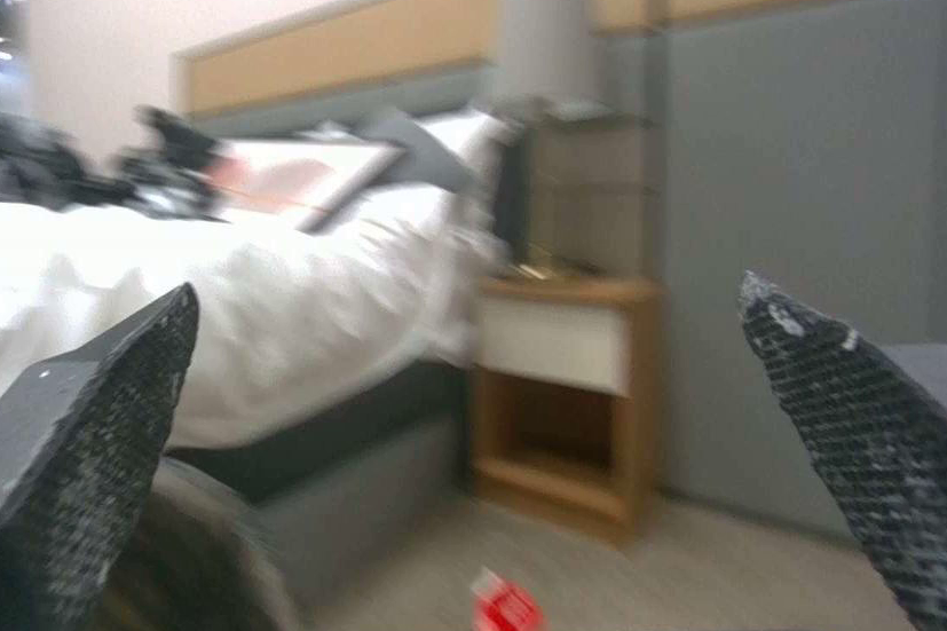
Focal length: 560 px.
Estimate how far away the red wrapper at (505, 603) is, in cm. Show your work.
Physical span: about 11.2 cm
Opposite edges: (473, 603), (537, 603)
Span in the image = 537 - 473 = 64 px
Distance from the camera = focal length * physical span / span in the image = 560 * 11.2 / 64 = 98.0 cm
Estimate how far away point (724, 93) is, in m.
1.237
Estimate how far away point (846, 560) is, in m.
1.114
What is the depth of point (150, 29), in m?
2.565
